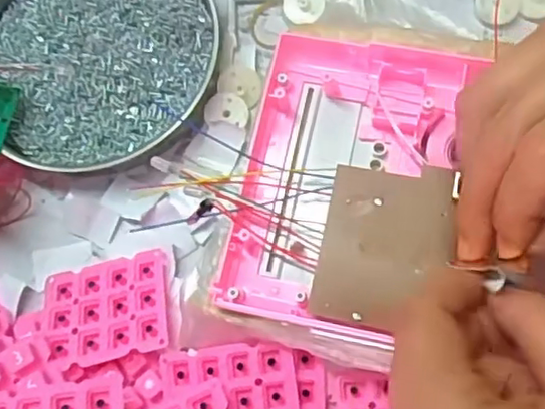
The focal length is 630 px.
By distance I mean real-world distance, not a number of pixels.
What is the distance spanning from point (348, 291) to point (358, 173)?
52 mm

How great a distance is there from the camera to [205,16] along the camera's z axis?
13.34 inches

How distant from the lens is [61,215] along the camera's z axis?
339 mm

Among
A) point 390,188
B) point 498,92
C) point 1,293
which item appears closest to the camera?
point 498,92

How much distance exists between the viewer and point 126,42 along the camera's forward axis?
34.9 centimetres

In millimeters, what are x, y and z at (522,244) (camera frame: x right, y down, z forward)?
(85, 14, 211)

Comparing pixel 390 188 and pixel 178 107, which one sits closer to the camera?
pixel 390 188

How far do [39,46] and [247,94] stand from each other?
0.119 meters

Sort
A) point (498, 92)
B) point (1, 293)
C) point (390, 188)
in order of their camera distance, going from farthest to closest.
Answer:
point (1, 293) > point (390, 188) > point (498, 92)

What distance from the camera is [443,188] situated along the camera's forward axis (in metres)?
0.272

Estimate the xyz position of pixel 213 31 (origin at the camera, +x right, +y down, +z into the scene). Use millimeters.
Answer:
(-31, -93, 339)

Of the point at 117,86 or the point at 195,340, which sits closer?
the point at 195,340

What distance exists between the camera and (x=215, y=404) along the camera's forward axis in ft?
0.917

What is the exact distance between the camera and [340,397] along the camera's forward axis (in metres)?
0.290

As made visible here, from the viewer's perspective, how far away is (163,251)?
0.321 metres

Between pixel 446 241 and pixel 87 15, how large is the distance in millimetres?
229

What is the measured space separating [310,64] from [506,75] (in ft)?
0.360

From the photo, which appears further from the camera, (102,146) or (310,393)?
(102,146)

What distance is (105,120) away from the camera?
34.3 cm

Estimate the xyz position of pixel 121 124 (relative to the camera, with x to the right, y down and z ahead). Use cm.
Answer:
(-8.0, -4.2, 34.1)

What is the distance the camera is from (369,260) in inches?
10.80

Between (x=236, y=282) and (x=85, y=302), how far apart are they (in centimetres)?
8.0

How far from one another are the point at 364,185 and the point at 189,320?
0.333ft
